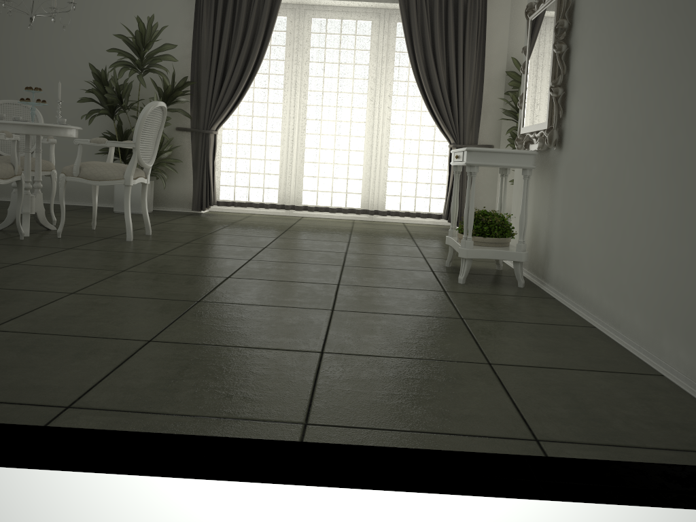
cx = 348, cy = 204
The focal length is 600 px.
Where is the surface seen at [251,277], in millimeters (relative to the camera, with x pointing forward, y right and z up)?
(3364, -539, -411)

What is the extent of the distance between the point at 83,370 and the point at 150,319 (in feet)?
1.93

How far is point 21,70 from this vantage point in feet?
22.8

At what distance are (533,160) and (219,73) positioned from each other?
4.18 meters

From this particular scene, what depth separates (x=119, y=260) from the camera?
12.0 feet

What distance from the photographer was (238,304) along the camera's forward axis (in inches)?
108

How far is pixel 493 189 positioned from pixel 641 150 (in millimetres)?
4480

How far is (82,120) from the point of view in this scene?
6975 mm

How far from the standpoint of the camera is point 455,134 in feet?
21.4

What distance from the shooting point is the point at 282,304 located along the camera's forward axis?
2773 mm

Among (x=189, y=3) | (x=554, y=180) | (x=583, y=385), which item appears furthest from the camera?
(x=189, y=3)

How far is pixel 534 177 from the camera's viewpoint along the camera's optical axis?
12.9 ft

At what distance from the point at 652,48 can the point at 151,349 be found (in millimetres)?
2202

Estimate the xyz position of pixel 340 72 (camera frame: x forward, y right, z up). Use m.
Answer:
(6.76, -0.09, 1.48)

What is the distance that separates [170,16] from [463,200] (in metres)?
3.94

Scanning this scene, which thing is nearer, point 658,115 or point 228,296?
point 658,115

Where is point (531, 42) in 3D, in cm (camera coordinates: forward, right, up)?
(398, 121, 107)

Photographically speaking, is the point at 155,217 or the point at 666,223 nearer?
the point at 666,223

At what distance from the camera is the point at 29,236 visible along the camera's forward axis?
442 cm

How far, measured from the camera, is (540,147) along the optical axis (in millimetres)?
3631

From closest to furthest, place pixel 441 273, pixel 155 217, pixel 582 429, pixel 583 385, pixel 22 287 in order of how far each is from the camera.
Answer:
1. pixel 582 429
2. pixel 583 385
3. pixel 22 287
4. pixel 441 273
5. pixel 155 217

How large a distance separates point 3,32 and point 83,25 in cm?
95
